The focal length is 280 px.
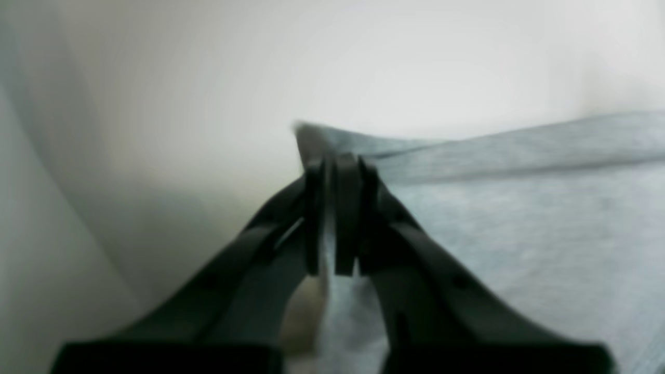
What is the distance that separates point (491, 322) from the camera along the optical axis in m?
0.052

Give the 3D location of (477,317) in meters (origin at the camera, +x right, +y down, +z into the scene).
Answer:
(0.026, 0.024, 0.053)

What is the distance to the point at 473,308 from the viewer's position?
5.6cm

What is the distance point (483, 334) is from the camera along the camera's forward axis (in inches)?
1.96

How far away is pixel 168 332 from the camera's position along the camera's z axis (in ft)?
0.162

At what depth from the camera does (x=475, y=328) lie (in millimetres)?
51

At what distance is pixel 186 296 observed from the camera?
0.191ft

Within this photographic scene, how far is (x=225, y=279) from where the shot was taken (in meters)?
0.062

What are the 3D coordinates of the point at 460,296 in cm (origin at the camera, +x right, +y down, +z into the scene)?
(2.5, 2.2, 5.8)

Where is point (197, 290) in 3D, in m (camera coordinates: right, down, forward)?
(-0.030, 0.021, 0.059)

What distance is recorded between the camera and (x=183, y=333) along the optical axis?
0.050 m

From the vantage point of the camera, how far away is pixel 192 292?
5.9 cm
